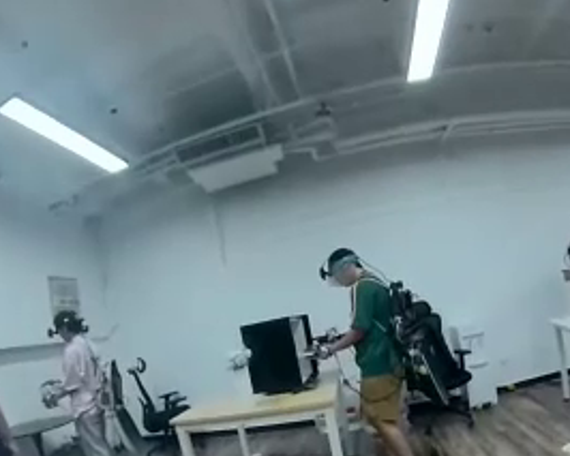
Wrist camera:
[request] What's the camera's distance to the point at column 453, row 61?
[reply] That's 340.4 centimeters.
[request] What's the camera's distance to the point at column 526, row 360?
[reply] That's 270.6 centimeters.
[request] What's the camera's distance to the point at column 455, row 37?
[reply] That's 306.5 centimeters.
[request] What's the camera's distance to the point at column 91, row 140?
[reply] That's 245.2 centimeters.
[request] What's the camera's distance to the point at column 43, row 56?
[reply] That's 216.4 centimeters.
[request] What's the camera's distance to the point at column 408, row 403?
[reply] That's 268.2 centimeters.
